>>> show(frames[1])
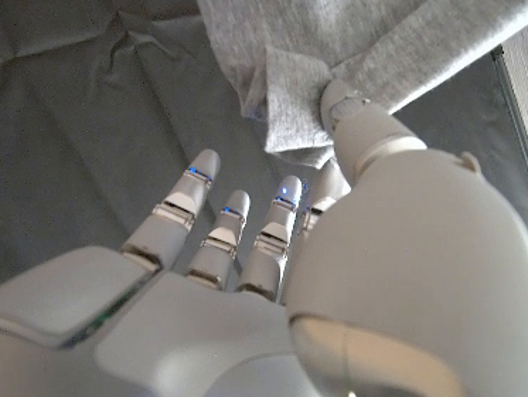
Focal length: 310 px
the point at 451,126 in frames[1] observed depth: 63 centimetres
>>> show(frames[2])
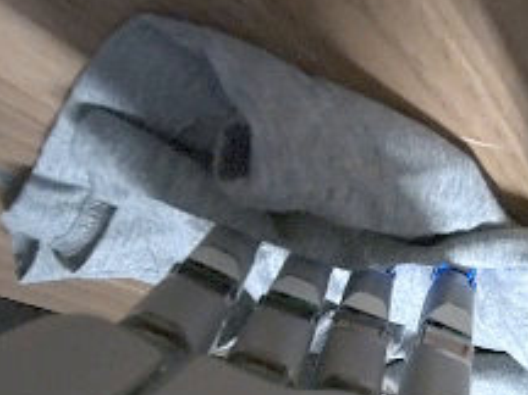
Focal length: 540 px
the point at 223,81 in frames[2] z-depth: 12 centimetres
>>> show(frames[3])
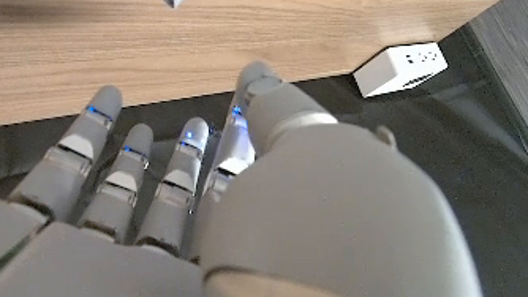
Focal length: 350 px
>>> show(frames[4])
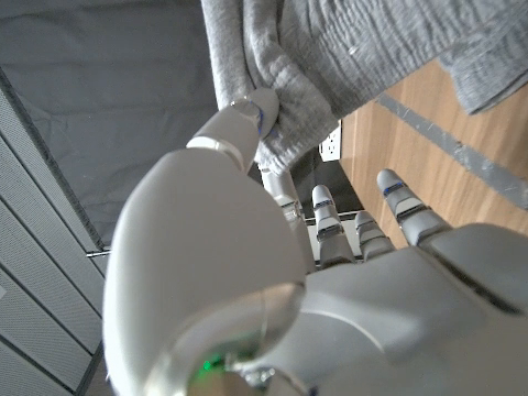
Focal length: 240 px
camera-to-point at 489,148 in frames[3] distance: 74 centimetres
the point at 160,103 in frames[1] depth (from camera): 37 centimetres
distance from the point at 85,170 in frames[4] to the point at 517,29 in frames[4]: 86 centimetres
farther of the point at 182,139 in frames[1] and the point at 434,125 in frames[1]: The point at 434,125 in frames[1]
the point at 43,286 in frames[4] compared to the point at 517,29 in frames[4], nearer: The point at 517,29 in frames[4]
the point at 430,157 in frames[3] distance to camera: 65 centimetres
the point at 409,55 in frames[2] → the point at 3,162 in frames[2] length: 16 centimetres
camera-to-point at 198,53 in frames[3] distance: 35 centimetres
